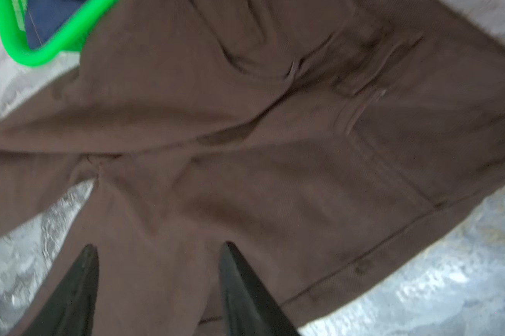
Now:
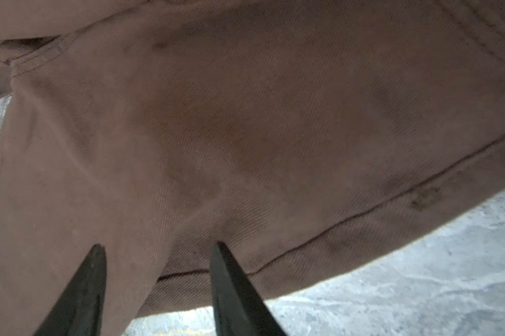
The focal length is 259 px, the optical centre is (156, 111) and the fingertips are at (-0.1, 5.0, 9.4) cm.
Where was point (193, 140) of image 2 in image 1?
[219, 224]
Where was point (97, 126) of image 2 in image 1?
[156, 210]
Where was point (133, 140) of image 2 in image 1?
[180, 221]
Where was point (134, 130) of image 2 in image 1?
[181, 214]
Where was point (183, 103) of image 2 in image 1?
[211, 200]
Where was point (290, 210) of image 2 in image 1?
[282, 273]
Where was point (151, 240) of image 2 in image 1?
[195, 290]
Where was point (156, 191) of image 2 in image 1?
[197, 257]
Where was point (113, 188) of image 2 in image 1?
[167, 254]
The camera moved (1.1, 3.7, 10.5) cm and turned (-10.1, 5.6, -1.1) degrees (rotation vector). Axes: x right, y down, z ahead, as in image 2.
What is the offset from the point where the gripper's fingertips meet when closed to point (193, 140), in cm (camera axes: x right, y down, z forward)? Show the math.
In image 1: (219, 224)
Lens distortion: small, but non-square pixels can throw off triangulation
Depth by eye ≈ 13.8 cm
Right of the camera = (x - centre x) · depth / focal length = (193 - 156) · 13.8 / 259 = 2.0 cm
Down from the camera = (y - centre y) · depth / focal length = (140 - 111) · 13.8 / 259 = 1.5 cm
From the fingertips = (right, down, depth) - fingertips = (2.0, 1.5, 13.8) - (-0.1, 5.0, 9.4) = (2.1, -3.5, 4.4) cm
Would the fingertips close on that exact spot? no
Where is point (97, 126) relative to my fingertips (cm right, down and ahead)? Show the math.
In image 1: (156, 210)
Lens distortion: small, but non-square pixels can throw off triangulation
Depth by eye ≈ 16.9 cm
Right of the camera = (x - centre x) · depth / focal length = (97 - 156) · 16.9 / 259 = -3.8 cm
Down from the camera = (y - centre y) · depth / focal length = (126 - 111) · 16.9 / 259 = 1.0 cm
From the fingertips = (right, down, depth) - fingertips = (-3.8, 1.0, 16.9) - (-0.1, 5.0, 9.4) = (-3.7, -4.0, 7.5) cm
Would the fingertips close on that exact spot? no
